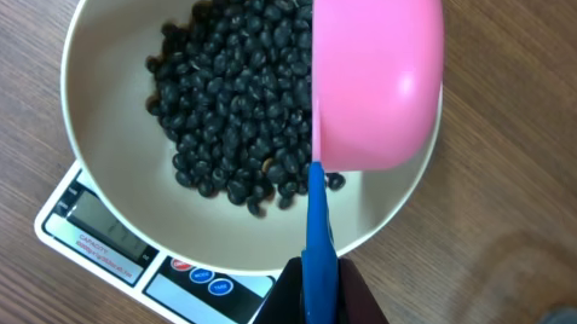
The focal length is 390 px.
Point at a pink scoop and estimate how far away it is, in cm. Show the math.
Pixel: (379, 33)
Endpoints: (314, 52), (443, 54)
Size in the image = √((443 − 314)² + (54 − 52)²) = 129 px
Real size ≈ 3.9 cm
Depth = focal length × real size / size in the image = 390 × 3.9 / 129 = 11.8 cm
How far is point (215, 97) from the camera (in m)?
0.21
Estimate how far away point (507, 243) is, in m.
0.30
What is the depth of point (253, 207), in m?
0.22
